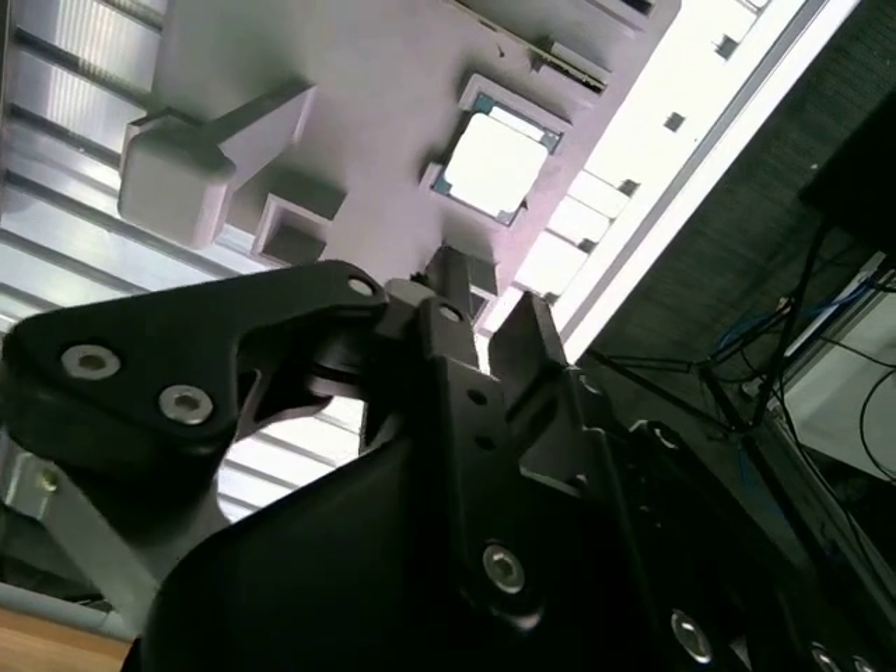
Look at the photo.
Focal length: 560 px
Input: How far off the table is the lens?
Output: approximately 11.8 inches
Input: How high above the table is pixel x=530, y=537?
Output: approximately 9.9 inches
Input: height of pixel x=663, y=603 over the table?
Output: approximately 10.1 inches
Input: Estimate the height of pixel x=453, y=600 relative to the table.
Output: approximately 10.4 inches
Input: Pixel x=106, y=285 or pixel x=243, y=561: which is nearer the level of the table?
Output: pixel x=106, y=285
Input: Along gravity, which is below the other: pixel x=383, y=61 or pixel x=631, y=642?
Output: pixel x=383, y=61
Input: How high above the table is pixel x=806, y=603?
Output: approximately 9.7 inches
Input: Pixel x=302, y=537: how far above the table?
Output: approximately 10.2 inches
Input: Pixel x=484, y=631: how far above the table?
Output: approximately 10.5 inches
